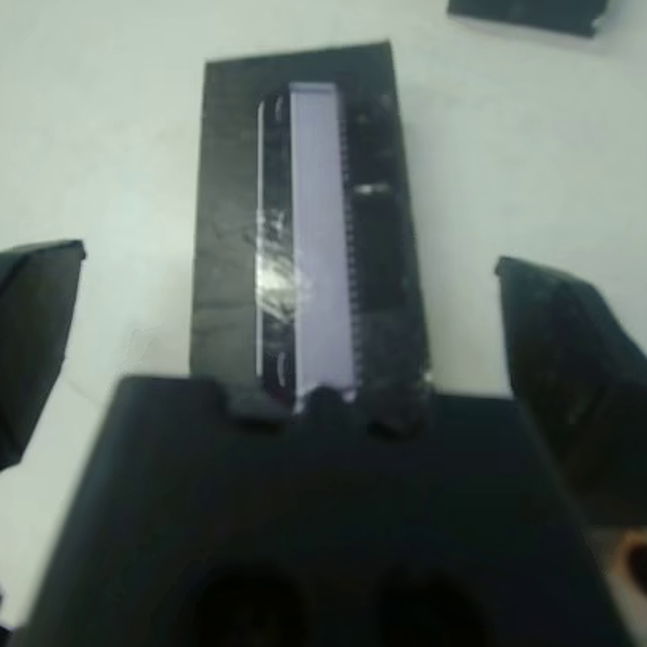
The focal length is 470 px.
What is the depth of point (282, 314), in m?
0.108
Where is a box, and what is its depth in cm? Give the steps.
Position in the image: (307, 293)
Endpoints: (196, 237), (413, 237)
Apparent size = 413 − 196 = 217 px
Physical size ≈ 5.4 cm
Distance from the camera = focal length × physical size / apparent size = 470 × 5.4 / 217 = 11.7 cm
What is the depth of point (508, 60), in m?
0.158
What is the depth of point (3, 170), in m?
0.172
